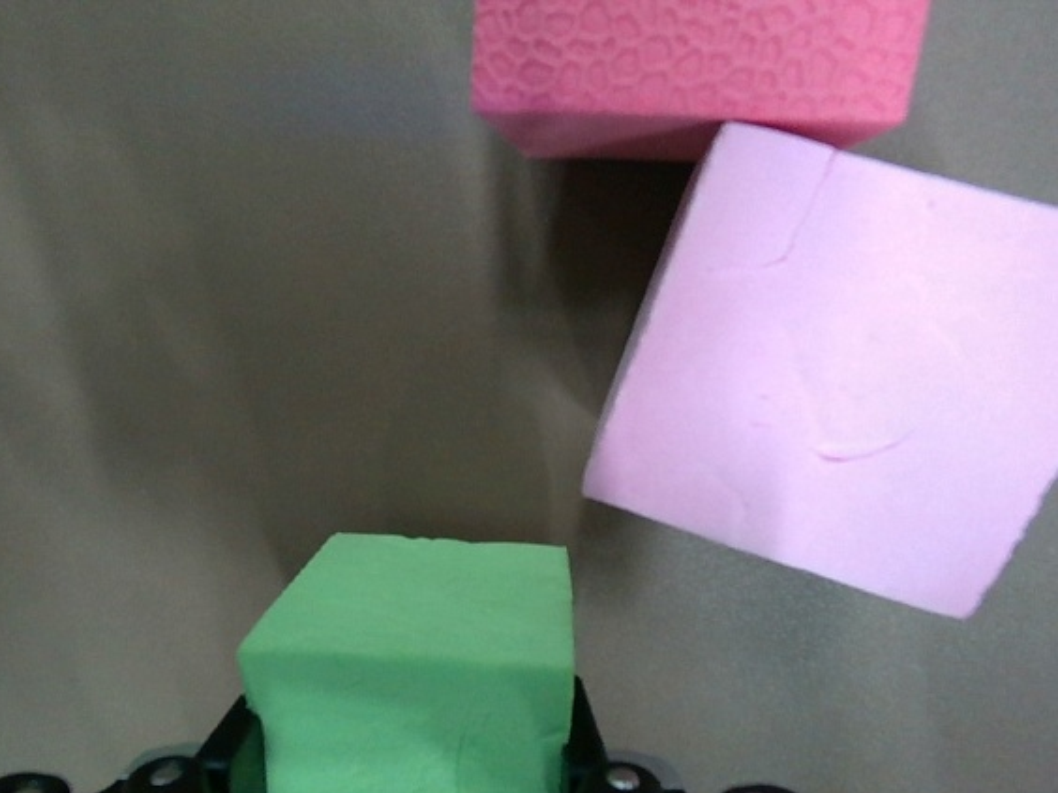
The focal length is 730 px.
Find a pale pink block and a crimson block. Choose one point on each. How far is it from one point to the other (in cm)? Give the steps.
Pale pink block: pixel (815, 375), depth: about 10.7 cm
Crimson block: pixel (702, 66), depth: about 10.0 cm
Offset across the image: about 4.6 cm
Depth offset = 10.7 - 10.0 = 0.7 cm
Straight-line distance = sqrt(offset across the image^2 + depth offset^2) = sqrt(4.6^2 + 0.7^2) = 4.7 cm
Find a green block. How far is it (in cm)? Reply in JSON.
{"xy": [411, 722], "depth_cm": 12.5}
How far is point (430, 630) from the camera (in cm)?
13.2
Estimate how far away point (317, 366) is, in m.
0.186
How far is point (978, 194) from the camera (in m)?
0.097
